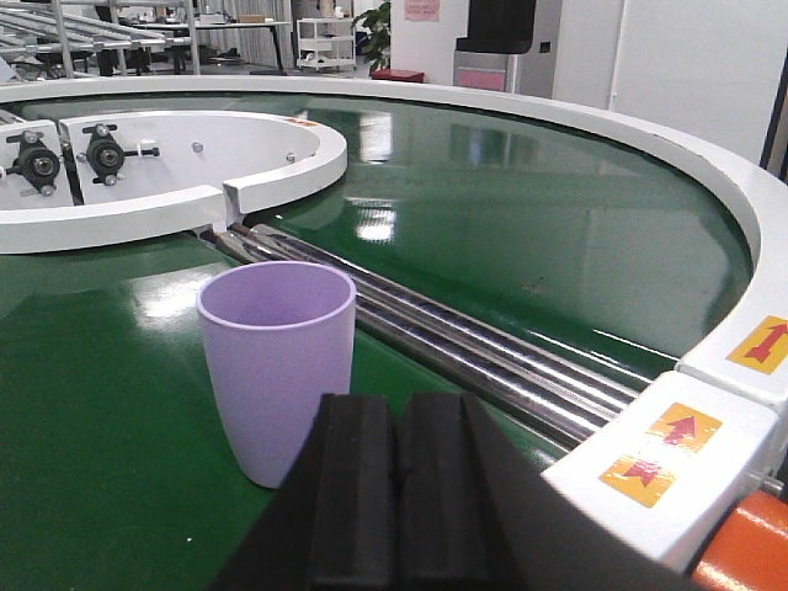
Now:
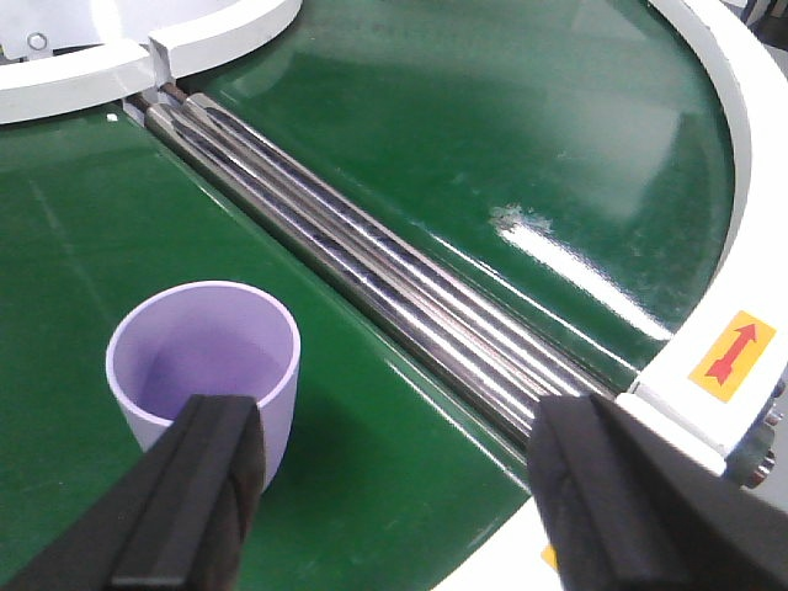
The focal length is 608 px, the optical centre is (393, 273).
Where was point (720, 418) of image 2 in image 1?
[767, 383]
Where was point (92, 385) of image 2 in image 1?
[165, 406]
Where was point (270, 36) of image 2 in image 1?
[321, 186]
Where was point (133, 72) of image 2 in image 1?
[209, 207]
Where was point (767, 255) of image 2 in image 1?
[787, 281]
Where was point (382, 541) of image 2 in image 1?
hidden
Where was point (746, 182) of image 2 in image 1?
[757, 242]
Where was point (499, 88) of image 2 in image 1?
[519, 209]
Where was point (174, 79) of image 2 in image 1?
[242, 216]
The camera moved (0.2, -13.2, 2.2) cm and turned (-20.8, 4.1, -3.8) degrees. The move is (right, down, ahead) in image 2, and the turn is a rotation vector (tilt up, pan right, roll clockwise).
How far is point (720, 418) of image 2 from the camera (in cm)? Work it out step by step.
Same point in image 1: (767, 383)
Lens distortion: small
Without the rotation = (767, 383) rotated by (20.8, -4.1, 3.8) degrees = (707, 182)
Disparity in y = 182 - 418 = -236 px
Pixels from centre = 182 - 273 = -91 px
Depth = (focal length × move down - pixels from centre × move ahead) / disparity = (608 × (-13.2) - (-91) × 2.2) / (-236) = (-8025.6 - (-200.2)) / (-236) = -7825.4 / (-236) = 33.2 cm
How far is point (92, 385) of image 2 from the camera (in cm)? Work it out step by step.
Same point in image 1: (165, 406)
Lens distortion: small
Without the rotation = (165, 406) rotated by (20.8, -4.1, 3.8) degrees = (115, 166)
Disparity in y = 166 - 385 = -219 px
Pixels from centre = 166 - 273 = -107 px
Depth = (focal length × move down - pixels from centre × move ahead) / disparity = (608 × (-13.2) - (-107) × 2.2) / (-219) = (-8025.6 - (-235.4)) / (-219) = -7790.2 / (-219) = 35.6 cm
